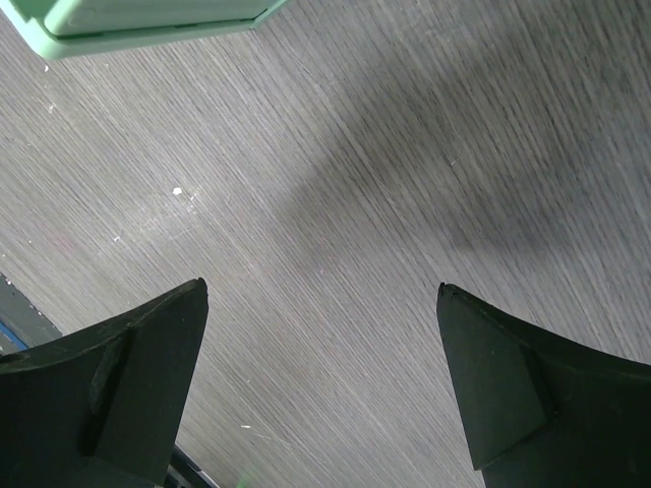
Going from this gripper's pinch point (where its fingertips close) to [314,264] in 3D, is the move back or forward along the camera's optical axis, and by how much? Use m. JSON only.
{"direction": "forward", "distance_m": 0.046}

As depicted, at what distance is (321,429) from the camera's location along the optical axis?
264mm

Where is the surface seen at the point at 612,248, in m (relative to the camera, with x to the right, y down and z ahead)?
(0.108, 0.002, 0.148)

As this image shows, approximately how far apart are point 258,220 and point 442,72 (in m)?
0.103

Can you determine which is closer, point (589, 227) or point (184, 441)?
point (589, 227)

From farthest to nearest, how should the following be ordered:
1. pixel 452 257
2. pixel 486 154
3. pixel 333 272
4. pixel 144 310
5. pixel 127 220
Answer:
pixel 127 220 > pixel 333 272 > pixel 452 257 > pixel 486 154 > pixel 144 310

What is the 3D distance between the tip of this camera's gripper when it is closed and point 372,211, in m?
0.044

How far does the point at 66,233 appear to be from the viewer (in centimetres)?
24.1

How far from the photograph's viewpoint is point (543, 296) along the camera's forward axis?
16.7 cm

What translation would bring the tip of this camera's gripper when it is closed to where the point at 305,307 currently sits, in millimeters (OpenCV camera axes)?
(-9, 16, 62)

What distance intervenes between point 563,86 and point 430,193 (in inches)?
2.21

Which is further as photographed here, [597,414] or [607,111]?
[607,111]

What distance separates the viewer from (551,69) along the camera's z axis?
126mm

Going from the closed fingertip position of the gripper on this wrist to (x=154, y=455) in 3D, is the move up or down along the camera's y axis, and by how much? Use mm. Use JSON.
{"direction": "down", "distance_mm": 39}

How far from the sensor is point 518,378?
8.5 centimetres

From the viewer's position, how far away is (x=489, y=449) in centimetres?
10.0

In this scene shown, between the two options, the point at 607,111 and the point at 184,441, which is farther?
the point at 184,441

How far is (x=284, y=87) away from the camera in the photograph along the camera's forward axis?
0.155 m

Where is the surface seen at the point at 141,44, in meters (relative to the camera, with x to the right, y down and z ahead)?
(-0.046, -0.049, 0.097)

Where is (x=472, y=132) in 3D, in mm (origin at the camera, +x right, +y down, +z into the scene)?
(52, -40, 143)

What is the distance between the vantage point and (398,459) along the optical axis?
0.256 meters

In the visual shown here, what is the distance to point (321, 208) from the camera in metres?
0.178

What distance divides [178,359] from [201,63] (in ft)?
0.378

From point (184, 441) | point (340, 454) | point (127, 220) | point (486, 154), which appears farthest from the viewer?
point (184, 441)

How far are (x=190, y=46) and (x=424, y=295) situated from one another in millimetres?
146

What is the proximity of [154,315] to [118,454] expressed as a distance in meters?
0.033

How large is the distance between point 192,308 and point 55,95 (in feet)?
0.458
